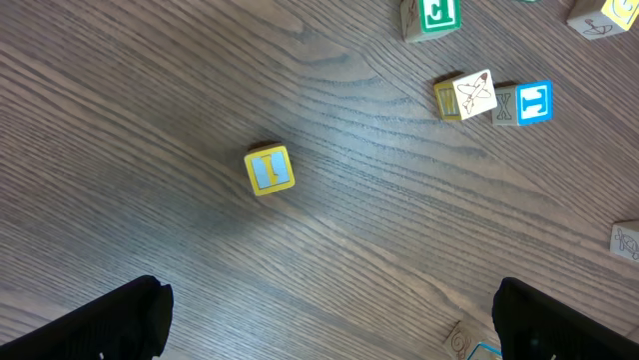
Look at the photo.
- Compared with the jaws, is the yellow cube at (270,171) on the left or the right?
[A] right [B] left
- [B]
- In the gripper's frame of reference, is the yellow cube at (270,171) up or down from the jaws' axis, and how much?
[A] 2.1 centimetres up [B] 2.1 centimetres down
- [B]
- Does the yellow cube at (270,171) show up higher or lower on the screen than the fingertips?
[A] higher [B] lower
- [A]
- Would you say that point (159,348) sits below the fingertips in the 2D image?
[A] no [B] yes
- [B]
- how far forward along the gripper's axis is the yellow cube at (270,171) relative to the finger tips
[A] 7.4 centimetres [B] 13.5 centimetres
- [B]
